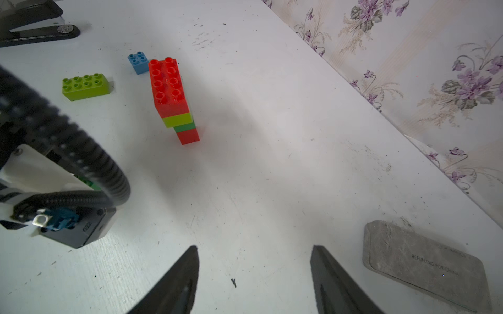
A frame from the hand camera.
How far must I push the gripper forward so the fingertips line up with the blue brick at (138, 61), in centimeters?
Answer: Approximately 33.8 cm.
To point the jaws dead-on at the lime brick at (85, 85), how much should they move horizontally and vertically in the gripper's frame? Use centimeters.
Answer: It's 30.7 cm left and 5.3 cm up.
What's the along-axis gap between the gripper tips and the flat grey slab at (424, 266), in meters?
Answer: 0.098 m in the pointing direction.
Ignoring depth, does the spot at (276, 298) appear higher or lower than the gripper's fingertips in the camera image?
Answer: The spot at (276, 298) is lower in the camera image.
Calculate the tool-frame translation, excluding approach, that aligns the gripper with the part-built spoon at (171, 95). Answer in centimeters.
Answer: Go 9.2 cm left and 5.7 cm up.
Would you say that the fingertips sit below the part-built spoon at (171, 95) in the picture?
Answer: Yes.
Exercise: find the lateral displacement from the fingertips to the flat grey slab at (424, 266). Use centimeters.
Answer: I'd say 24.2 cm right.
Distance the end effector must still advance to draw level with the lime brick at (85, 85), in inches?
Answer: Estimated 10.7 in.
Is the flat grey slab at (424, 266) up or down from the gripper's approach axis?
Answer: Move the gripper down.
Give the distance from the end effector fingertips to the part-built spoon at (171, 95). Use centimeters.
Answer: 17.6 cm.
